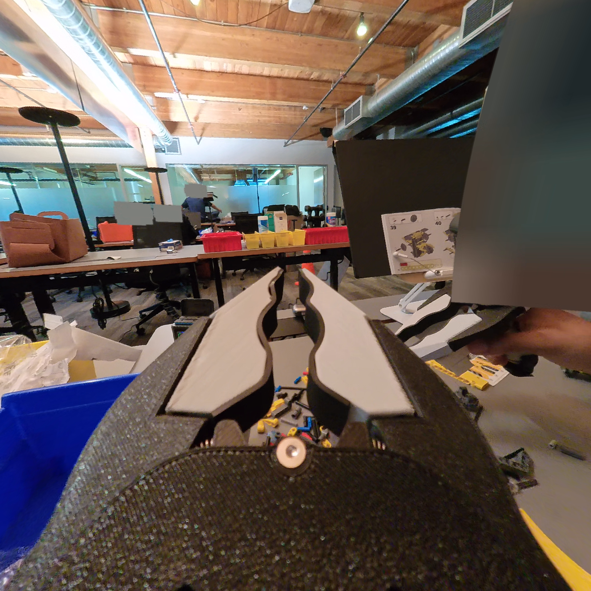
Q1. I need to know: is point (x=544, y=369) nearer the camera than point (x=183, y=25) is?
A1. Yes.

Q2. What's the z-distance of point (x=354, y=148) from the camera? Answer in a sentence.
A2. The depth at point (x=354, y=148) is 0.51 m.

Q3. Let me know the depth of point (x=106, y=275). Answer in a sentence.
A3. The distance from the camera to point (x=106, y=275) is 1.55 m.

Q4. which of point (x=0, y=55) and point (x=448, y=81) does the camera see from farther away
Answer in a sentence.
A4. Measured from the camera, the farther of point (x=0, y=55) and point (x=448, y=81) is point (x=448, y=81).

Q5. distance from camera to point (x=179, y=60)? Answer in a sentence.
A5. The depth at point (x=179, y=60) is 4.04 m.

